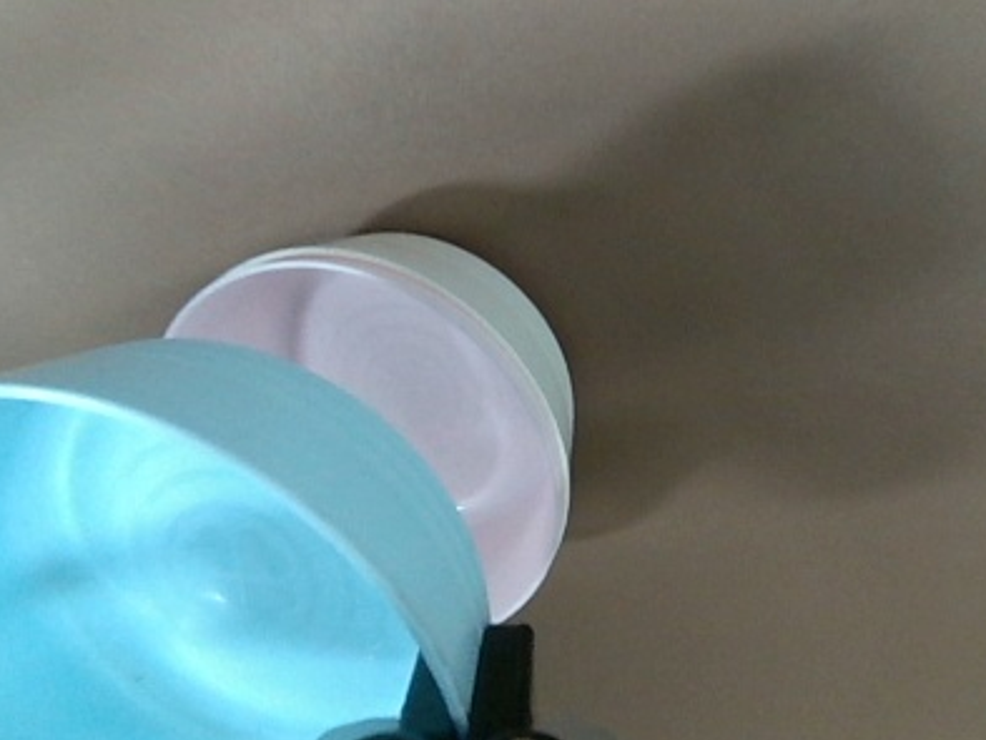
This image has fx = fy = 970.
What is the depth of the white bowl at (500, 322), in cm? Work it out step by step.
Real span ~ 10.2 cm
Opposite edges: (274, 251), (567, 506)
Span in pixels = sqrt((567 - 274)**2 + (506 - 251)**2) = 388 px
Depth = focal length * real span / span in pixels = 970 * 10.2 / 388 = 25.5 cm
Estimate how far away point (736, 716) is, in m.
0.329
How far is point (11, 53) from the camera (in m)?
0.307
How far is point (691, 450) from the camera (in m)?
0.292
